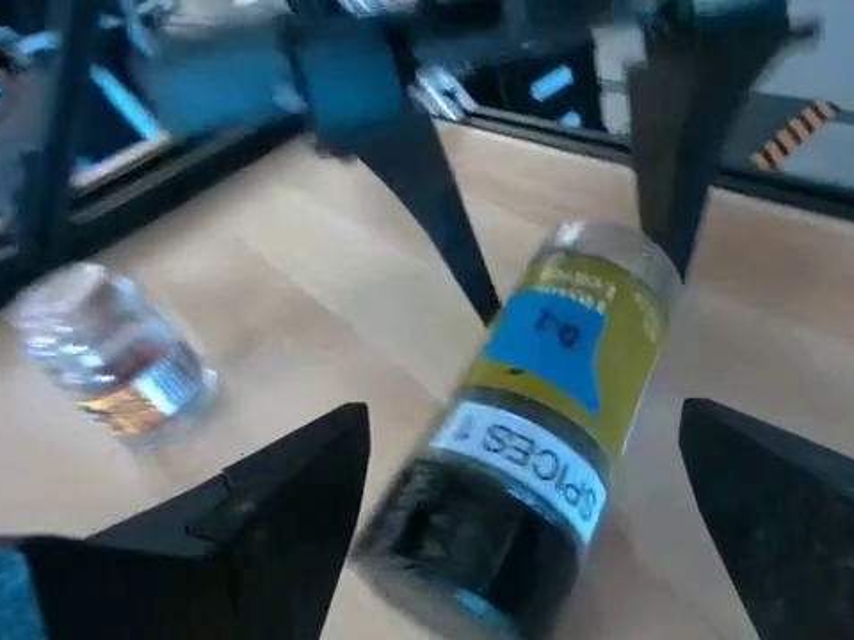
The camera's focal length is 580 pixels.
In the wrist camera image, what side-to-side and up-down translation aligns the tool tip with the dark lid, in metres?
0.012 meters left; 0.017 meters down
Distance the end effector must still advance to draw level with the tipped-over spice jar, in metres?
0.010 meters
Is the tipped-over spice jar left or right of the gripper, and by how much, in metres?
0.001 meters right
